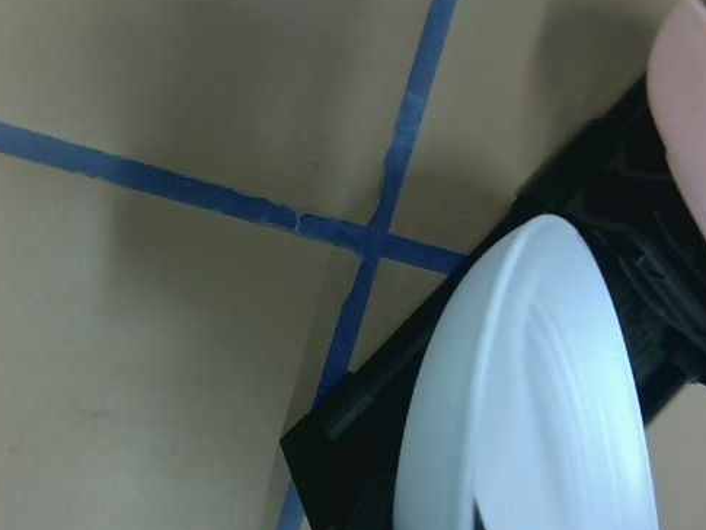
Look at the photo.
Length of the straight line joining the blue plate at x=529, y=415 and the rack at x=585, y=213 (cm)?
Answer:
Approximately 7.6 cm.
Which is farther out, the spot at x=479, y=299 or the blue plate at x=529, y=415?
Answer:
I think the blue plate at x=529, y=415.
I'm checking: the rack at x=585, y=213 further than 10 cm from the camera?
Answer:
Yes
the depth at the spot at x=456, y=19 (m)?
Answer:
It's 0.260 m away.
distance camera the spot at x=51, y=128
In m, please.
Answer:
That's 0.229 m.
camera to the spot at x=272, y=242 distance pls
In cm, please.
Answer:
I'd say 25.5 cm.
